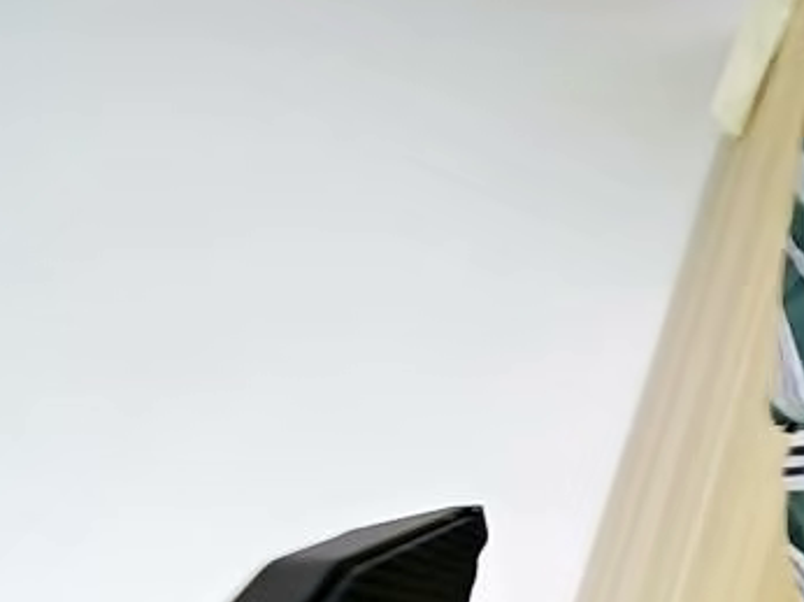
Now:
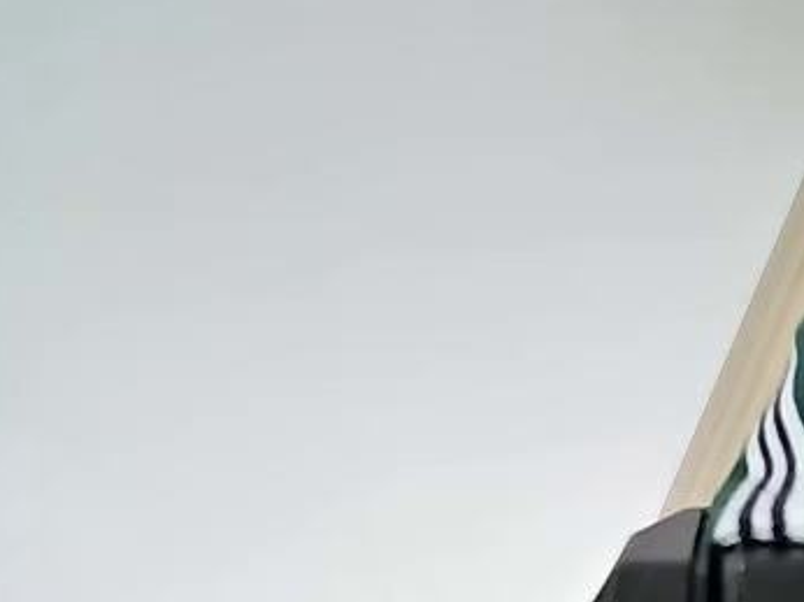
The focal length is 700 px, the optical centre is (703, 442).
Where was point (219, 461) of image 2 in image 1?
out of view
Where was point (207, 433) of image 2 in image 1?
out of view
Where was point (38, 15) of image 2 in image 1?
out of view
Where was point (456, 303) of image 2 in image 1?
[340, 480]
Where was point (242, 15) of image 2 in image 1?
[105, 221]
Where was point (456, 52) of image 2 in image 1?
[331, 241]
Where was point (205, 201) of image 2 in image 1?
[62, 406]
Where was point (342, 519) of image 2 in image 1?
out of view
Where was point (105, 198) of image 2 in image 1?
out of view
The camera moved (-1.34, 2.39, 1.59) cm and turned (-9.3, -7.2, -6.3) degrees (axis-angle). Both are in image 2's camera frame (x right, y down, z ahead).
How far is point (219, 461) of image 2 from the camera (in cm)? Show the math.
In image 1: out of view, so can't triangulate
Depth ~ 57.5 cm
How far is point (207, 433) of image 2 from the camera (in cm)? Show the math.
In image 1: out of view, so can't triangulate
Depth ~ 57.1 cm
